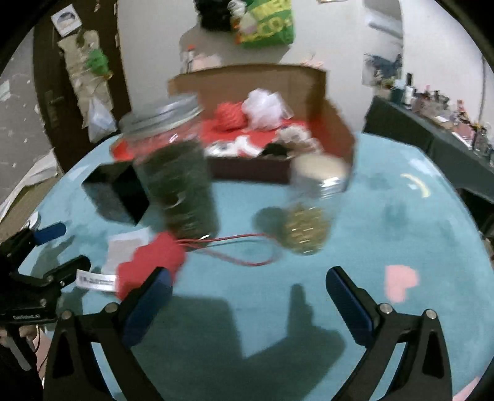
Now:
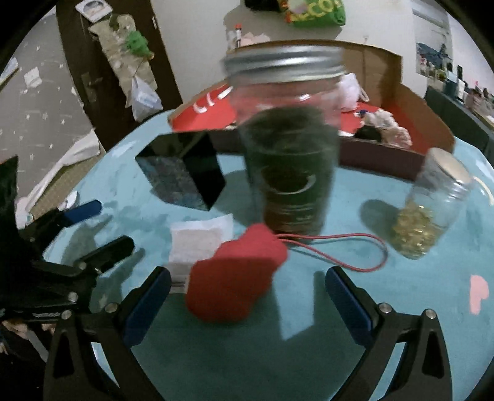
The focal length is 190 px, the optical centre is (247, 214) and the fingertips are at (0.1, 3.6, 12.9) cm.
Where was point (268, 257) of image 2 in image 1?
[166, 257]
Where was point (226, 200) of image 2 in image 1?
[149, 215]
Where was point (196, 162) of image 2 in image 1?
[123, 187]
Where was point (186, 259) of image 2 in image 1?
[116, 262]
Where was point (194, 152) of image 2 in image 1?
[120, 180]
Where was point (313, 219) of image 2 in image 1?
[197, 225]
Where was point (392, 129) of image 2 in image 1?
[300, 142]
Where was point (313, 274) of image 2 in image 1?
[209, 270]
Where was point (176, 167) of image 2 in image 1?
[108, 192]
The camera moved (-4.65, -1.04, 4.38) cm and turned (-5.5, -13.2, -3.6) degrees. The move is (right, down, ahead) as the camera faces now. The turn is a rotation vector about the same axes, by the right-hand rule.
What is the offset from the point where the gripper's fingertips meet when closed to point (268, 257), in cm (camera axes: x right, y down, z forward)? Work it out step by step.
Match in image 1: (166, 257)
Lens distortion: too large to triangulate
Depth ≈ 11.3 cm
Right of the camera ≈ 1.3 cm
Down from the camera ≈ 2.7 cm
Offset = (right, down, depth) - fingertips = (1.3, 2.7, 11.3) - (0.1, 3.6, 12.9) = (1.2, -0.9, -1.6) cm
Would closing now pinch that exact spot? maybe
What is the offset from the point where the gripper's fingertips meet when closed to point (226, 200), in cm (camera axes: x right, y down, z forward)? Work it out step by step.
Match in image 1: (149, 215)
Lens distortion: too large to triangulate
Depth ≈ 18.3 cm
Right of the camera = (x - centre x) * depth / focal length = (226 - 247) * 18.3 / 190 = -2.0 cm
Down from the camera = (y - centre y) * depth / focal length = (200 - 214) * 18.3 / 190 = -1.3 cm
Offset = (right, down, depth) - fingertips = (-2.0, -1.3, 18.3) - (0.1, 3.6, 12.9) = (-2.1, -4.9, 5.4) cm
Would closing now pinch that exact spot? no
